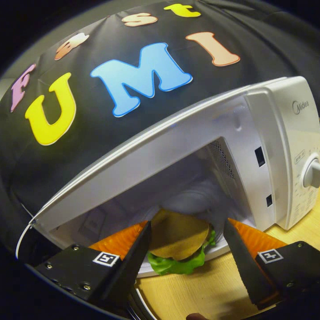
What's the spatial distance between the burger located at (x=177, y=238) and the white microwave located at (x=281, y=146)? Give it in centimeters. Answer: Estimated: 17.7 cm.
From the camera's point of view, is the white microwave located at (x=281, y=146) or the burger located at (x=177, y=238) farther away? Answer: The burger is farther.
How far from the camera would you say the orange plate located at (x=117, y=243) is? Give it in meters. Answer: 0.095 m from the camera.
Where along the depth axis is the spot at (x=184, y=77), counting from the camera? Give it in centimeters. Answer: About 48.1 cm from the camera.
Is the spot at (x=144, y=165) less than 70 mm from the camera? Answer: No
